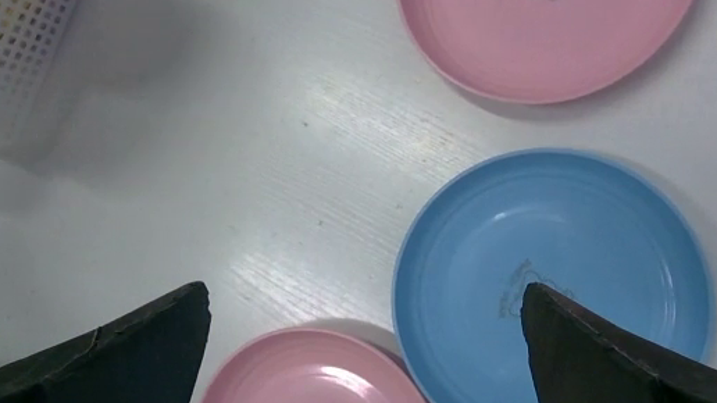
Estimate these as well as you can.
<question>Suppose a robot must pull the blue plate at x=570, y=221, not push it, so it lines up with the image centre. Which side of the blue plate at x=570, y=221 should the gripper hold, left or right?</question>
<answer>left</answer>
<question>Compared with the right side of the image, does the left side show less or more of the blue plate at x=570, y=221?</question>
<answer>less</answer>
